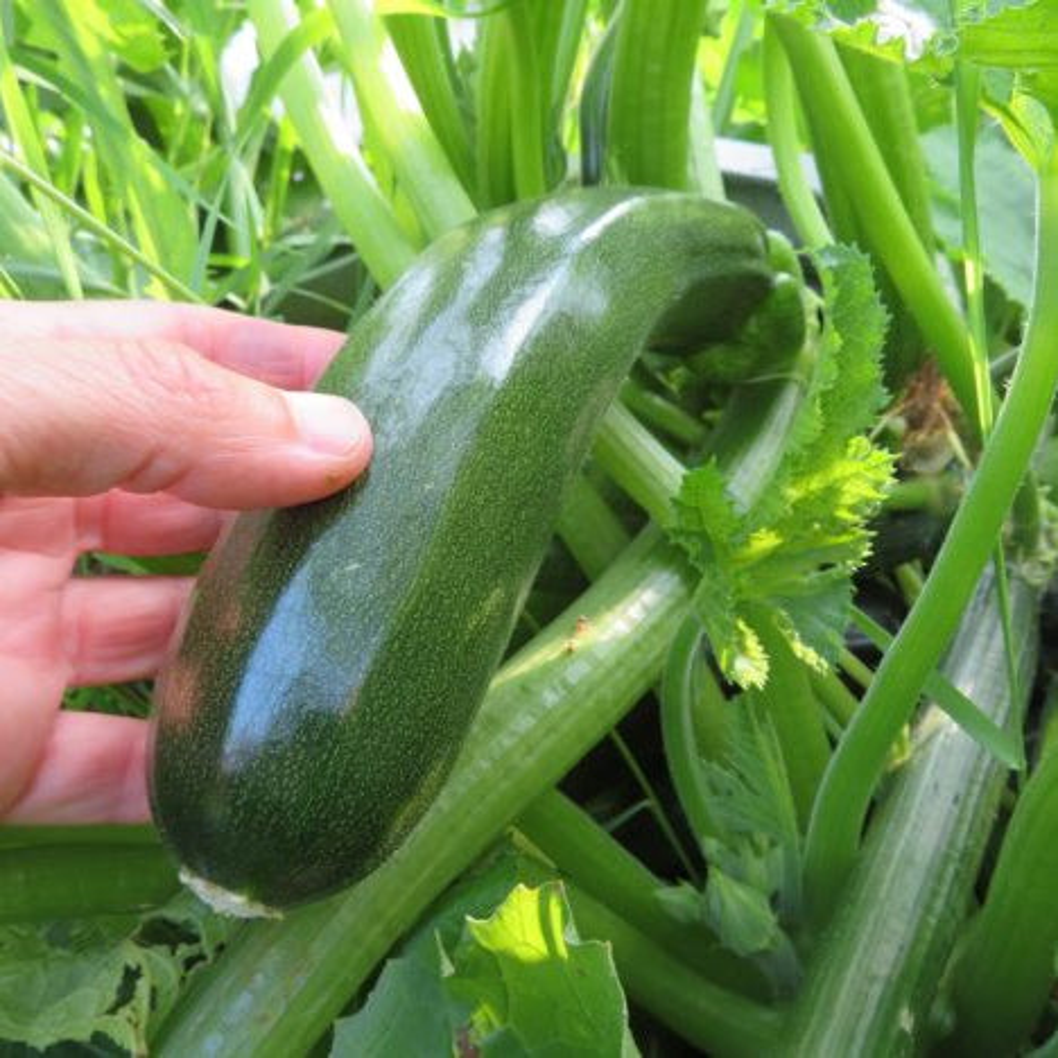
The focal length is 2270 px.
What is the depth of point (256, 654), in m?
0.460
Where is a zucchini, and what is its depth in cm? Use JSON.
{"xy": [421, 534], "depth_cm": 47.4}
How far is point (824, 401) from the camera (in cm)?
49.8
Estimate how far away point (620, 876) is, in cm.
54.7
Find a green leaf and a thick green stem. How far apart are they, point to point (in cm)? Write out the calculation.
Green leaf: pixel (796, 500), depth: about 49.6 cm
Thick green stem: pixel (878, 197), depth: about 60.8 cm
Gap in the image plane: about 9.0 cm
Depth gap = 60.8 - 49.6 = 11.2 cm
Total distance = sqrt(gap in the image plane^2 + depth gap^2) = sqrt(9.0^2 + 11.2^2) = 14.4 cm
